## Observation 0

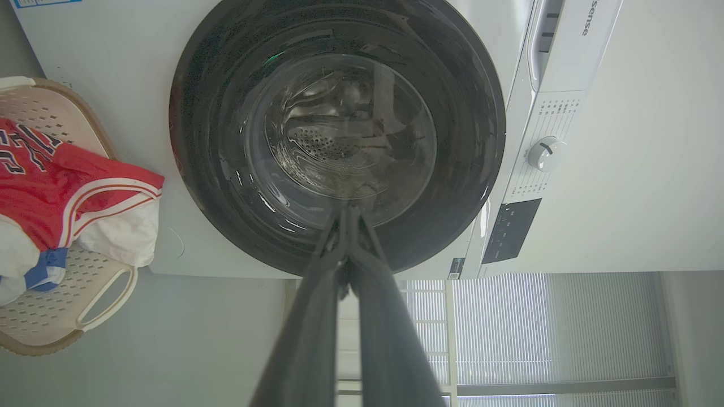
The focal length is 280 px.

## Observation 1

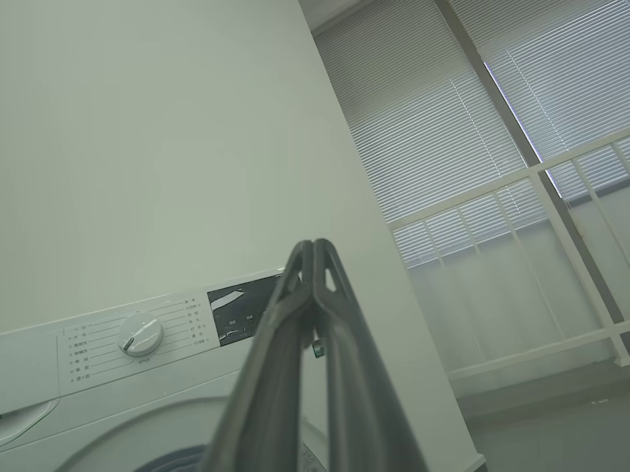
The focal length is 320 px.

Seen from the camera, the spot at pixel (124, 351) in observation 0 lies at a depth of 58.2 cm.
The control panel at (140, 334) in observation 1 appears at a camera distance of 43.3 cm.
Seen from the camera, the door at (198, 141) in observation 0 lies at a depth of 41.1 cm.
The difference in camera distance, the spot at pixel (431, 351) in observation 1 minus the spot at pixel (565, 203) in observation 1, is -26.0 cm.
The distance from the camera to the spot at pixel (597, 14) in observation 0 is 34.2 cm.
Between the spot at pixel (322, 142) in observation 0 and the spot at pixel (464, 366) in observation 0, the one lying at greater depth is the spot at pixel (464, 366) in observation 0.
